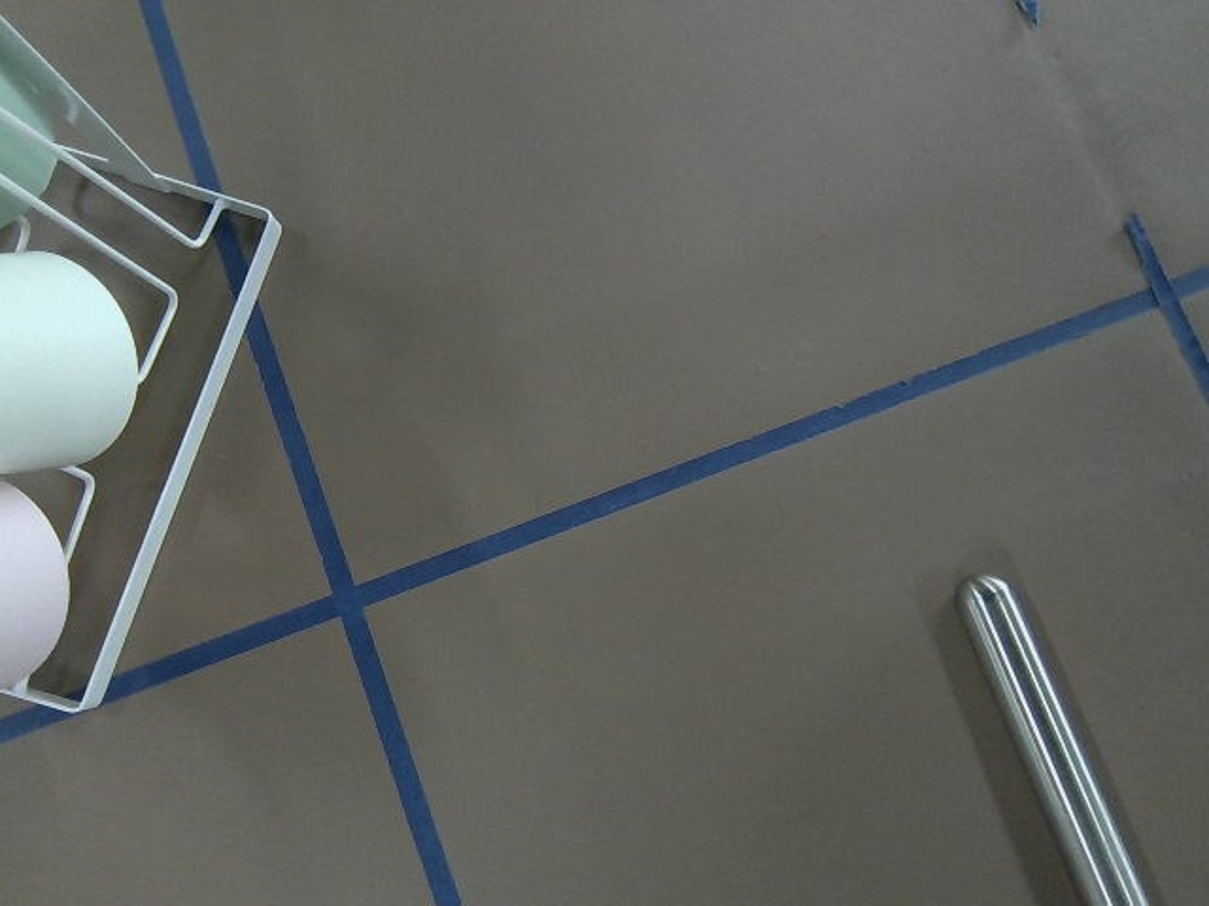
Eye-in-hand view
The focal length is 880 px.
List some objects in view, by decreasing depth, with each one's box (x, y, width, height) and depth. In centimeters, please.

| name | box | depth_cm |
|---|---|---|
| white wire dish rack | [0, 17, 281, 695] | 39.4 |
| shiny metal rod | [958, 576, 191, 330] | 35.9 |
| white cup | [0, 60, 57, 168] | 33.3 |
| white cup | [0, 481, 70, 208] | 27.9 |
| white cup | [0, 251, 138, 223] | 27.9 |

